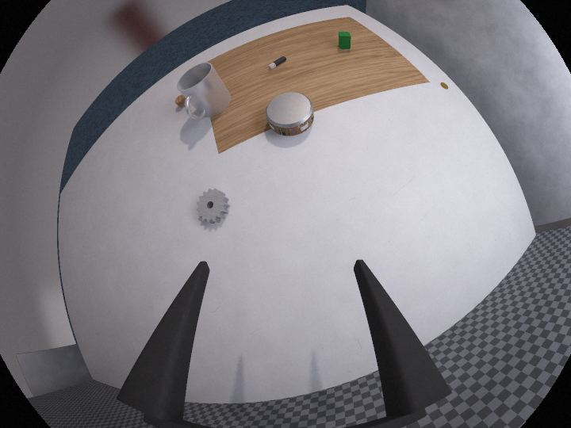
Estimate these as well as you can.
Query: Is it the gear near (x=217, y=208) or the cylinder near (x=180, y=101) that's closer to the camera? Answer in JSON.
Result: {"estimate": "gear"}
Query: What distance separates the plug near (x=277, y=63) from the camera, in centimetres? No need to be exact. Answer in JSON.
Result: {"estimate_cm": 37}
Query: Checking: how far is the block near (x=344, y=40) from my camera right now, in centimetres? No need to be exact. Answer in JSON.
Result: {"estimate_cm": 33}
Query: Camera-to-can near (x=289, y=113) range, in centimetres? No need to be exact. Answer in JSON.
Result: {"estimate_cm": 31}
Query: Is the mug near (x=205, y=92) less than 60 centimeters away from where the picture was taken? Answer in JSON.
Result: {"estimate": true}
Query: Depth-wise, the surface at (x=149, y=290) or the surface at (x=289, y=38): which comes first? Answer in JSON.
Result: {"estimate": "surface at (x=149, y=290)"}
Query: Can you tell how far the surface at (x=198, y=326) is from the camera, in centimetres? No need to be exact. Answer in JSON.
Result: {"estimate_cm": 30}
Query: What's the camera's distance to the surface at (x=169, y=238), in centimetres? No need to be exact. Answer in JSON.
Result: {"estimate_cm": 35}
